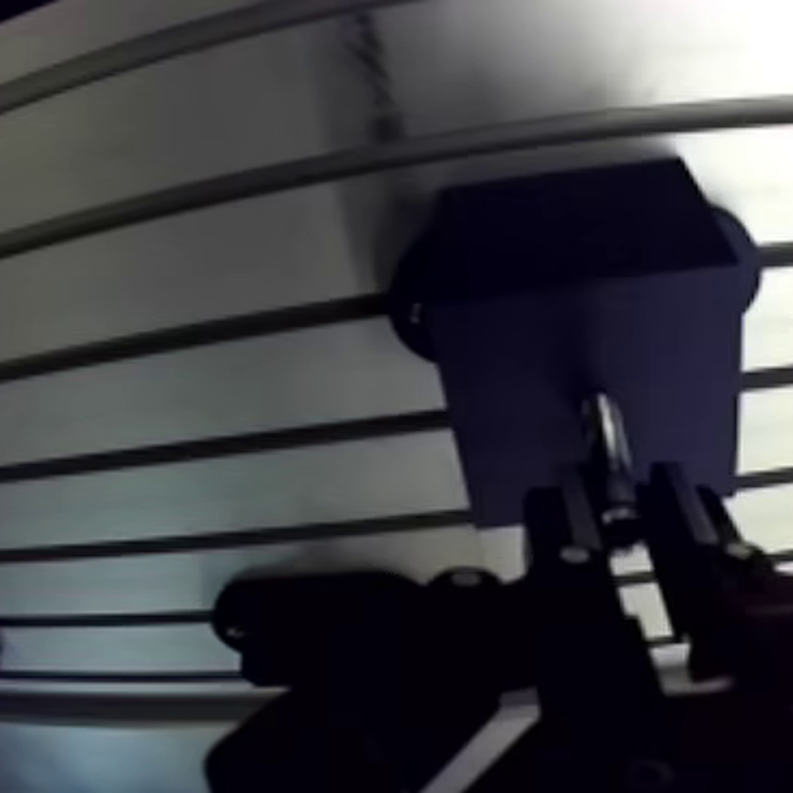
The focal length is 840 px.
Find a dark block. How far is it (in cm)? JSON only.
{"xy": [581, 276], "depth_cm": 18.9}
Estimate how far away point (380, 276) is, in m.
0.265
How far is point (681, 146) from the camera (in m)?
0.235
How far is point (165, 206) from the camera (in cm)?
25.3
